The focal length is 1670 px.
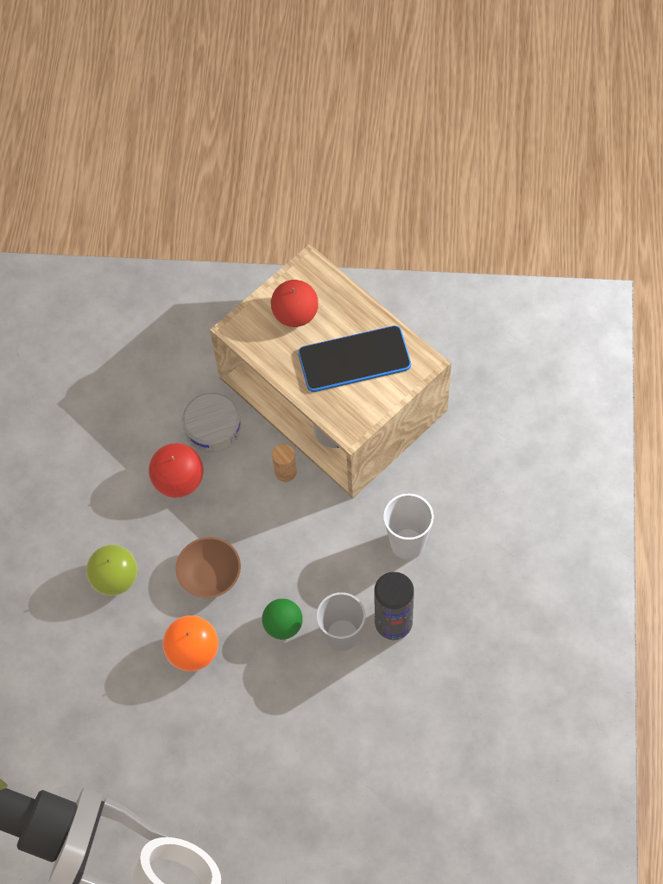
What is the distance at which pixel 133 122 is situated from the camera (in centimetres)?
368.8

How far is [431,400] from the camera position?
240.0 cm

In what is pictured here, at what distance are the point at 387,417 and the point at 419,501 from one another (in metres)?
0.125

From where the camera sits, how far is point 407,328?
2379 millimetres

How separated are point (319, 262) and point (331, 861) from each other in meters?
0.844

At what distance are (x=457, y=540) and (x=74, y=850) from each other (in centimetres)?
79.5

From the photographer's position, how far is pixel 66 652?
2.342 metres

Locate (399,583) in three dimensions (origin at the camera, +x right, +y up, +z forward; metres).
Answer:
(0.090, -0.188, 2.229)

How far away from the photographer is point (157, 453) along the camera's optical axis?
7.876ft

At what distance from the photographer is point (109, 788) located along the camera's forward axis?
7.404 feet

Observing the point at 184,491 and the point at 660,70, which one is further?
the point at 660,70

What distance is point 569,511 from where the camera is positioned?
7.913 ft

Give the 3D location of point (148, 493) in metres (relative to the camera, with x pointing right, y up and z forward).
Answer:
(-0.267, -0.075, 2.444)

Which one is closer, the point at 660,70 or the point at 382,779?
the point at 382,779

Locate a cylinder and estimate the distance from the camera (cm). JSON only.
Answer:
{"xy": [284, 463], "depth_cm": 239.0}

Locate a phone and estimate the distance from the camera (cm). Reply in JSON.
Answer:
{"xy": [354, 358], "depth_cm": 235.2}

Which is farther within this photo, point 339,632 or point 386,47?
point 386,47

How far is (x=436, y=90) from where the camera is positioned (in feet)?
12.144
